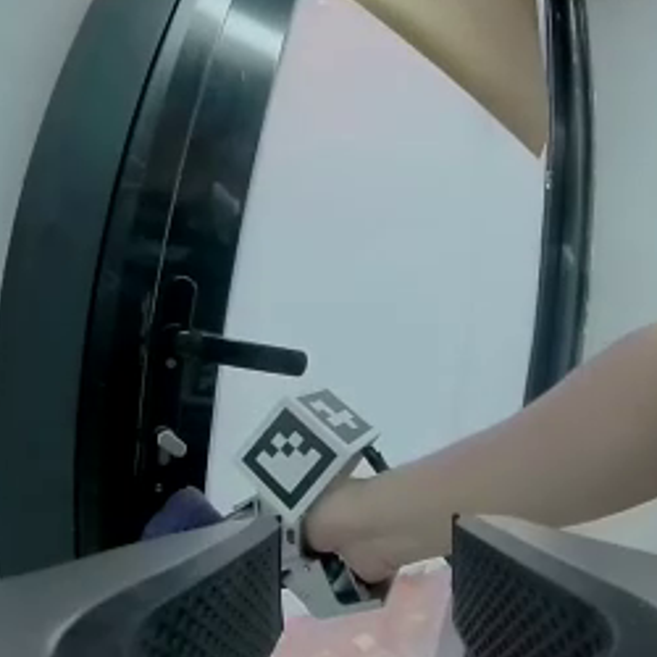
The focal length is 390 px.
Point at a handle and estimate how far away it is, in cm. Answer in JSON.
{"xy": [229, 358], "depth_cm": 31.8}
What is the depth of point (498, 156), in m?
0.65
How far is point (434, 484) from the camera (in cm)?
24.5
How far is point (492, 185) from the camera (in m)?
0.65
